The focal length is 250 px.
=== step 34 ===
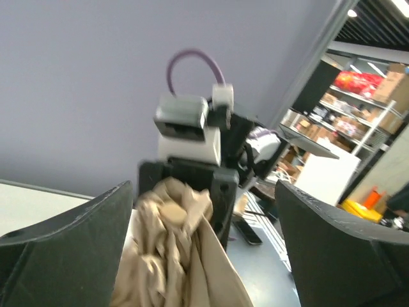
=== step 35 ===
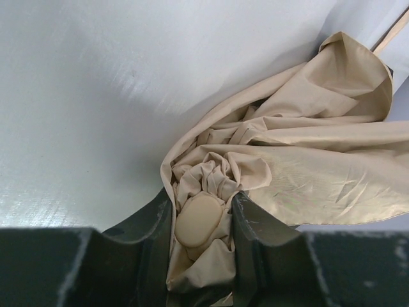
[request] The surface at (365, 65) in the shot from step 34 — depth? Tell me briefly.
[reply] Close to 4.194 metres.
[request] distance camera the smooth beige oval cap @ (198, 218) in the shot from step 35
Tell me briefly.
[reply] It's about 0.116 metres away.
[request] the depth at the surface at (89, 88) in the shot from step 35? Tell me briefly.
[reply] Its depth is about 0.087 metres.
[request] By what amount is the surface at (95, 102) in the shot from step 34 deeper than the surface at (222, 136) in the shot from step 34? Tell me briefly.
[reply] Looks like 0.381 metres.
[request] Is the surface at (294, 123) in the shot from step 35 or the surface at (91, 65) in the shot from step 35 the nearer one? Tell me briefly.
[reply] The surface at (91, 65) in the shot from step 35.
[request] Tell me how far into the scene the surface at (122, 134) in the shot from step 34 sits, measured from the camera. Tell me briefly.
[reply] Approximately 0.725 metres.
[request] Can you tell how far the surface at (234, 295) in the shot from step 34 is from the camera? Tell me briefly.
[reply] It's about 0.138 metres away.
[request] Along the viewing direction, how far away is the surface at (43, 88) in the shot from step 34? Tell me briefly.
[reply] Looks like 0.609 metres.
